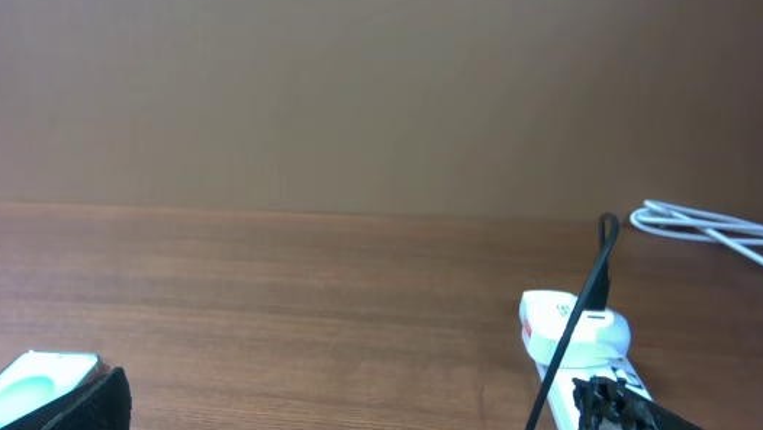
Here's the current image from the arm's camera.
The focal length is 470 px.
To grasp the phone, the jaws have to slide left.
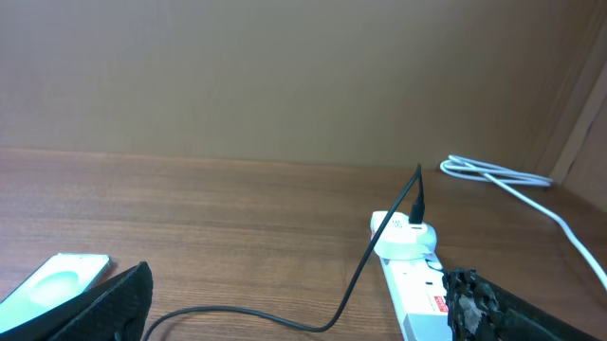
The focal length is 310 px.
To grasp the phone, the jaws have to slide left.
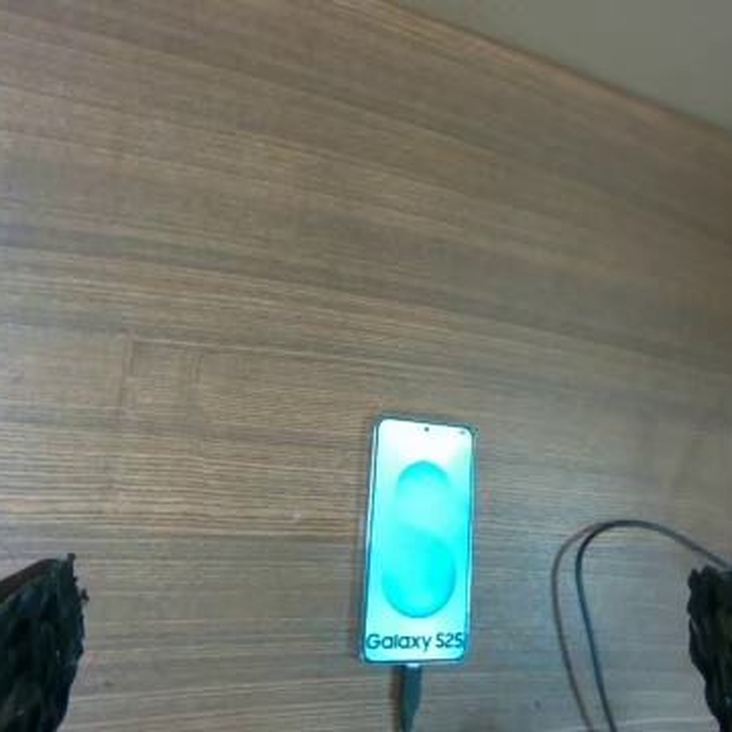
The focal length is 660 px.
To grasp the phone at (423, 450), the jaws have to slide right.
